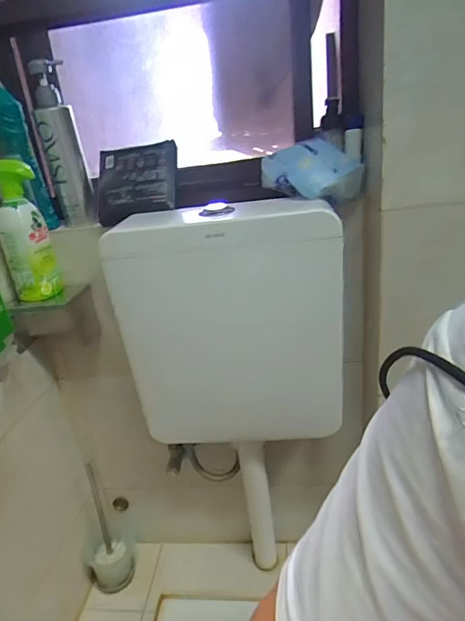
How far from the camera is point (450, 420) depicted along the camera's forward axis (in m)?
0.19

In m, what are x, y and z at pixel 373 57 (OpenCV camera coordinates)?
(0.236, -0.423, 0.712)

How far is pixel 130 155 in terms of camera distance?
734 millimetres

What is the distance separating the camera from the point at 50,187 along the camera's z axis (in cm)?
77.4

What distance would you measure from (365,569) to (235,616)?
2.688 ft

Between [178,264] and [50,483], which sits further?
[50,483]

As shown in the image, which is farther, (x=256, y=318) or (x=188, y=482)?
(x=188, y=482)

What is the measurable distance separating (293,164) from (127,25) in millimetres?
385

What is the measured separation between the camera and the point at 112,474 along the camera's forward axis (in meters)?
0.97

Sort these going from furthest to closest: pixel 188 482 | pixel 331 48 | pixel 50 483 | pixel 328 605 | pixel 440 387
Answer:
pixel 331 48
pixel 188 482
pixel 50 483
pixel 328 605
pixel 440 387

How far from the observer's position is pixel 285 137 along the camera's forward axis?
1.62 metres

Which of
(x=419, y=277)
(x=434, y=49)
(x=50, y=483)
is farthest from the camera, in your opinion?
(x=50, y=483)

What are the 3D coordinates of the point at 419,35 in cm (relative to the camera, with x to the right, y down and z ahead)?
(22.0, -32.4, 50.2)

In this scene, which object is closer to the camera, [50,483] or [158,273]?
[158,273]

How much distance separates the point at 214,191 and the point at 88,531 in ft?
2.44

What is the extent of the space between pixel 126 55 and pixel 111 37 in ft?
0.29

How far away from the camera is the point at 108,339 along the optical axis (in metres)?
0.88

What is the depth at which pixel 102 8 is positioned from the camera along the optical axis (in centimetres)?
68.7

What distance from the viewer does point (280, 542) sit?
1.02 metres

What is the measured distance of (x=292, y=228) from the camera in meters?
0.58

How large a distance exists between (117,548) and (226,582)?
0.25m

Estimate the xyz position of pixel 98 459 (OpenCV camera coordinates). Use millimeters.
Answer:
(-299, 334, 953)

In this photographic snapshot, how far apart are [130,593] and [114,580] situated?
4.6cm
